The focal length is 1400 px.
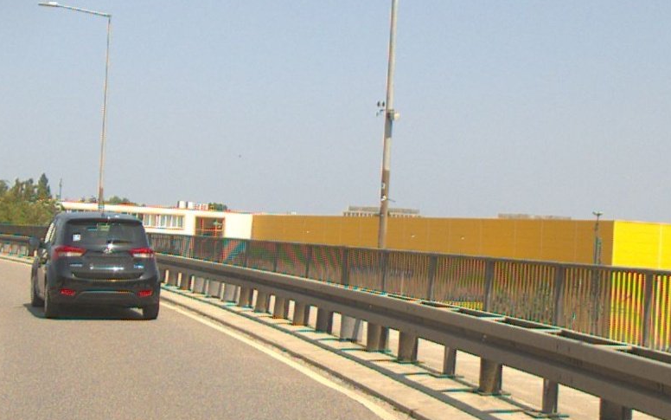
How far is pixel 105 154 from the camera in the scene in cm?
5052

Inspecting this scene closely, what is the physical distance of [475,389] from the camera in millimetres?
11906

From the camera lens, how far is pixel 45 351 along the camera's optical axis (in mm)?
15747

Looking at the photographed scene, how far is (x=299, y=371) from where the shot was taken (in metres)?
14.1

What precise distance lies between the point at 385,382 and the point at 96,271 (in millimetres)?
8812

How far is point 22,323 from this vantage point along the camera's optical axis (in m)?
19.8

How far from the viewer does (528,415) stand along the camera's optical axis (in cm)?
1035

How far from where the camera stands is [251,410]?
11041mm

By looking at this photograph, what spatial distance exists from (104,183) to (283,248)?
66.1 ft

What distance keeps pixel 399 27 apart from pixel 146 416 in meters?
16.7

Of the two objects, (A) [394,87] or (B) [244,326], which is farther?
(A) [394,87]

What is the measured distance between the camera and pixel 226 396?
11.9 m

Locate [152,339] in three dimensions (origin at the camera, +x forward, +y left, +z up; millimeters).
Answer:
(17980, 2374, -1589)

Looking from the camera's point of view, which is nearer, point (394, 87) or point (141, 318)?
point (141, 318)

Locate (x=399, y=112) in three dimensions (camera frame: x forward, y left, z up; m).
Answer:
(26.26, -1.18, 1.74)

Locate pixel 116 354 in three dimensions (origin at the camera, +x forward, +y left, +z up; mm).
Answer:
(15424, 2444, -1540)

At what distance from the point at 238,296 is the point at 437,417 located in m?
14.4

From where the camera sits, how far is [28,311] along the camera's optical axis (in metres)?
22.5

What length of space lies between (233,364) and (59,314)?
21.2ft

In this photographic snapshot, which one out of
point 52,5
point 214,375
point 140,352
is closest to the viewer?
point 214,375

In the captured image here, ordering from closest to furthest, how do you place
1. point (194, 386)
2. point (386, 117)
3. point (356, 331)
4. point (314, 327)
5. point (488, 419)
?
point (488, 419) → point (194, 386) → point (356, 331) → point (314, 327) → point (386, 117)

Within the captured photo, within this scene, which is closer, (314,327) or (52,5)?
(314,327)

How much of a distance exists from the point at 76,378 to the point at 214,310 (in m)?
9.60
